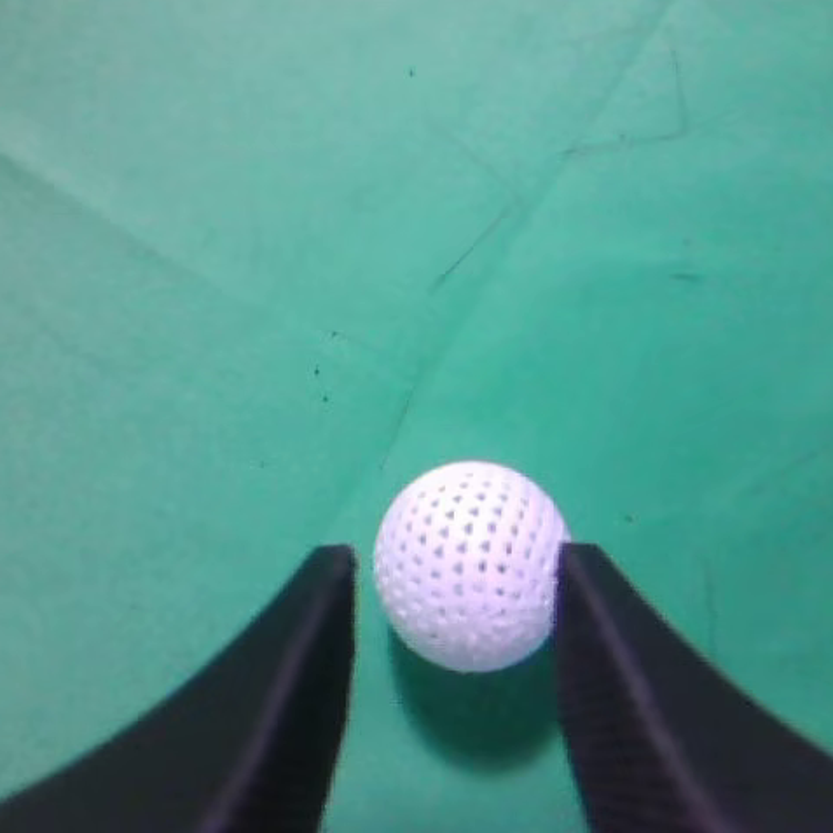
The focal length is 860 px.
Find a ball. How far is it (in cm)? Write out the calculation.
Location: (470, 540)
Opposite edges: (448, 667), (486, 463)
Size in the image = √((486 - 448)² + (667 - 463)²) = 208 px
Actual size ≈ 3.9 cm
Depth = focal length · actual size / size in the image = 860 · 3.9 / 208 = 16.1 cm
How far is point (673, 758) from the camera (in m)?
0.071
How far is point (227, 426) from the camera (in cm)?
20.7
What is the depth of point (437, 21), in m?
0.231
